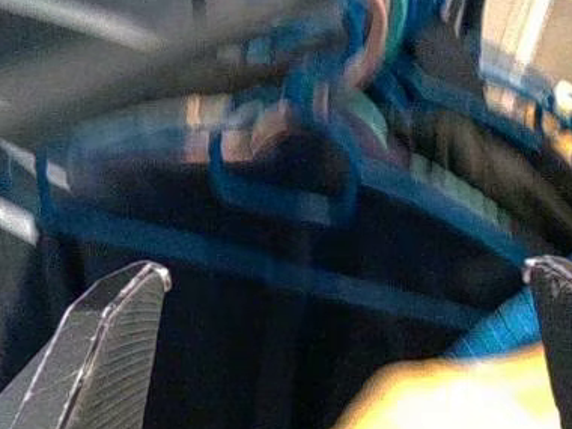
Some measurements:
<question>At what distance from the camera does point <152, 274> appear? In cm, please. Just the number.</question>
<answer>10.3</answer>
<question>i need the depth for point <545, 142>
In cm, please. Just the number.</question>
<answer>37.8</answer>
<question>Give me the direct distance from point <298, 264> to point <23, 398>. In cm, please. Just the number.</question>
<answer>28.6</answer>
<question>Estimate the depth separation of point <142, 340> relative to point <23, 398>. In cm, please. Just the number.</question>
<answer>2.2</answer>
<question>In this image, which is closer: point <377, 14> or point <130, 318>?</question>
<answer>point <130, 318></answer>
